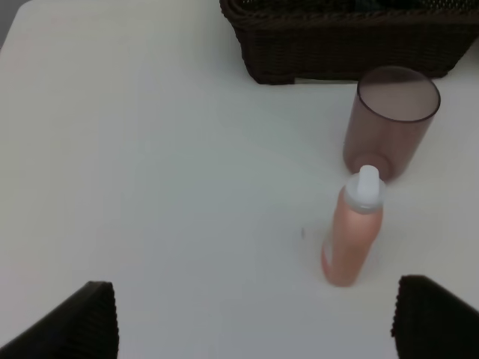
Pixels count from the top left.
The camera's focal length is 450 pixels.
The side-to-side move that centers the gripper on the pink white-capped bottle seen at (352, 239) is eight centimetres to the right.
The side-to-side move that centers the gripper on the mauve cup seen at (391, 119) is twelve centimetres to the right.
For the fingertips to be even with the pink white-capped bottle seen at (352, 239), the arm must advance nineteen centimetres.
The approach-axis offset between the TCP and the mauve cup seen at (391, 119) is twenty-six centimetres.
